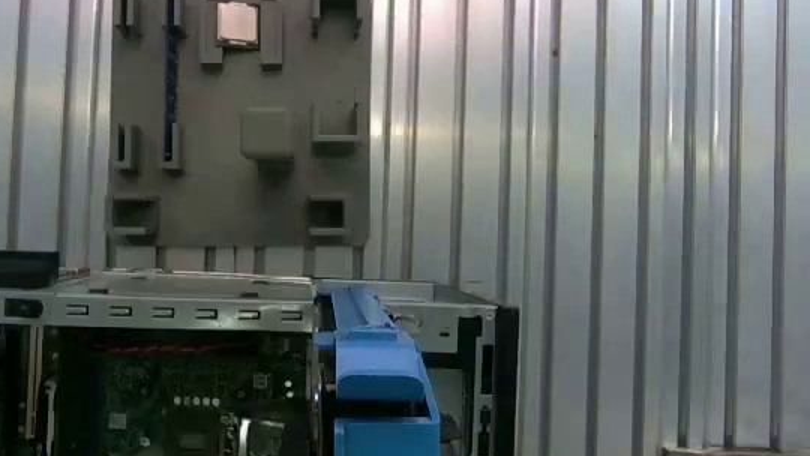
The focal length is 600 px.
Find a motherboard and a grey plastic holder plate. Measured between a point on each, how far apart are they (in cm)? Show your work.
Motherboard: at (125, 410), depth ≈ 45.7 cm
Grey plastic holder plate: at (297, 45), depth ≈ 48.0 cm
Gap across the image ≈ 31.6 cm
Depth gap = 48.0 - 45.7 = 2.3 cm
Total distance = sqrt(gap across the image^2 + depth gap^2) = sqrt(31.6^2 + 2.3^2) = 31.7 cm
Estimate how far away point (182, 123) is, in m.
0.47
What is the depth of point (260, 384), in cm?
45.1
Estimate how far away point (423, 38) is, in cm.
49.6
